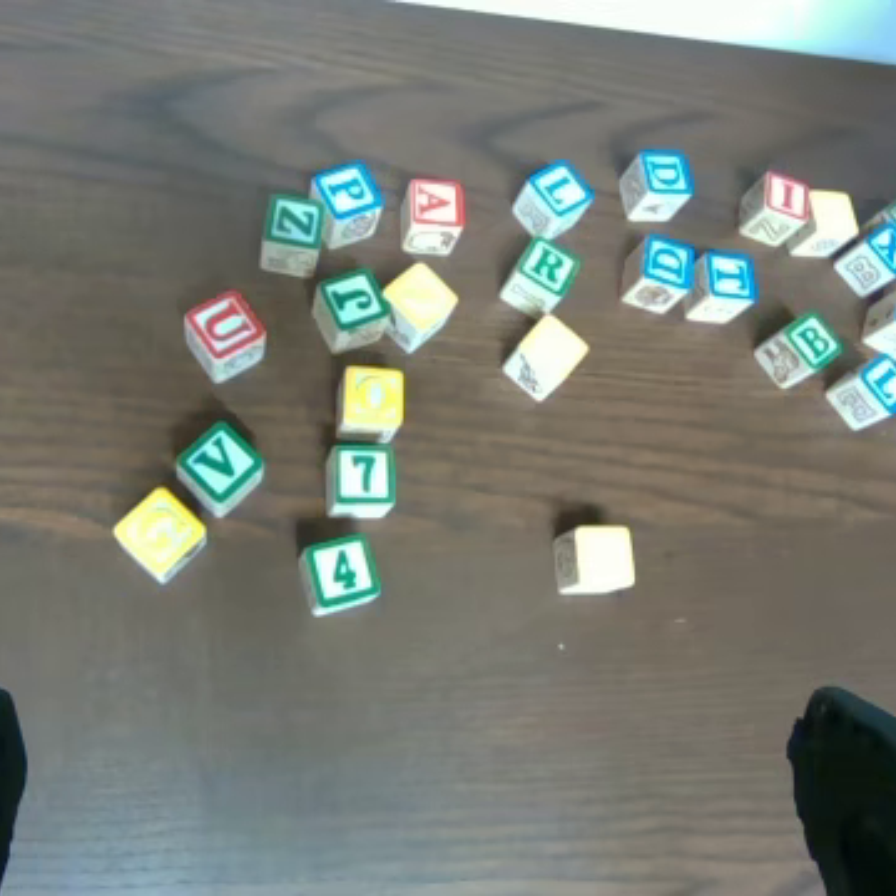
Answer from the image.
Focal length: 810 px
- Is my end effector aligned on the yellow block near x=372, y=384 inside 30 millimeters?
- no
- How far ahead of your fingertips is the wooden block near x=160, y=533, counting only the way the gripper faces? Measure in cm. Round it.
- approx. 24 centimeters
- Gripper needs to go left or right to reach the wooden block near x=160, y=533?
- left
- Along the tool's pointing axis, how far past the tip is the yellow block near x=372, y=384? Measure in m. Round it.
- approx. 0.31 meters
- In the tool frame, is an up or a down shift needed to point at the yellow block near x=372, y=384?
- down
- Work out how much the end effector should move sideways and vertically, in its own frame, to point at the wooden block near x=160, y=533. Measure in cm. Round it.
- left: 11 centimeters and down: 12 centimeters
